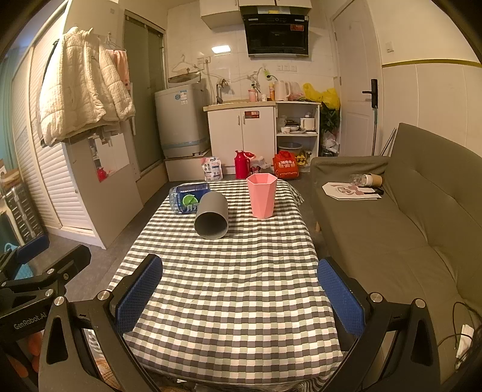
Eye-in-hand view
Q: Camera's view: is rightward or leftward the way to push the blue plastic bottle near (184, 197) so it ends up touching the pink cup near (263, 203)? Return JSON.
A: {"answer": "rightward"}
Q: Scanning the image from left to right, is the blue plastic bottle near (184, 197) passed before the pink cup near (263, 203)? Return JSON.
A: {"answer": "yes"}
